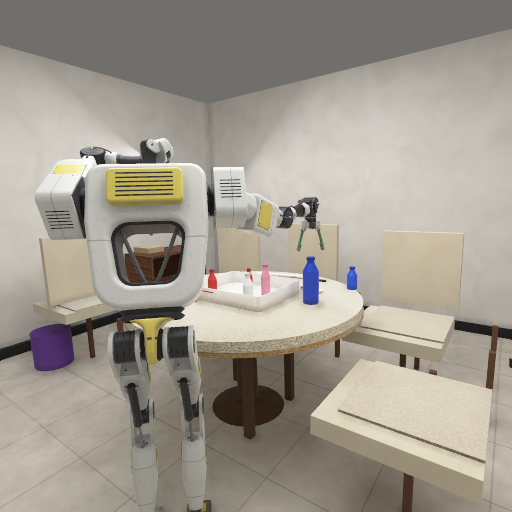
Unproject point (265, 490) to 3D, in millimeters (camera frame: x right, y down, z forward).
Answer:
(45, 1104, 1631)

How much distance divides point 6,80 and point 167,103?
1.788 m

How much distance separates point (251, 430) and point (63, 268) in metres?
1.986

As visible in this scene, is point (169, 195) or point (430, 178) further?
point (430, 178)

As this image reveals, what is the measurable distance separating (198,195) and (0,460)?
1.888 m

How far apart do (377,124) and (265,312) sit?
2.756 metres

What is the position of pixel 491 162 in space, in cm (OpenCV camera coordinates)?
(212.9, -84.5, 313.4)

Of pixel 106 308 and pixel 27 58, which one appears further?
pixel 27 58

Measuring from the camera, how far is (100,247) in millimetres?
1111

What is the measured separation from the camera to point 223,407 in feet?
7.365

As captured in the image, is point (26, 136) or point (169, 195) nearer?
point (169, 195)

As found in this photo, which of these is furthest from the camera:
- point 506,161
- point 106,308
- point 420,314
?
point 506,161

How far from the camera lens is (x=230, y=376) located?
268.2 cm

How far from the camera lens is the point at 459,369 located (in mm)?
2692

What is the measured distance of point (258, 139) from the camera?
4.551m

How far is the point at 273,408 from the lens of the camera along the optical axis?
2.225 meters

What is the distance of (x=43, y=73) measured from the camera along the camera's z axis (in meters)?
3.237

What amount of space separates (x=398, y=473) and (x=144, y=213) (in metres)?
1.713

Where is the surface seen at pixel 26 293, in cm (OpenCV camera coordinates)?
(-216.0, 35.3, 326.2)

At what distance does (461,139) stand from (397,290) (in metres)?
1.689

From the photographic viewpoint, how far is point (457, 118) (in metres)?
3.234

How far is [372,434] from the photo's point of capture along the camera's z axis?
3.988 ft

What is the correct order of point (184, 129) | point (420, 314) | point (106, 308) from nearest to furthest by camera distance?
point (420, 314), point (106, 308), point (184, 129)
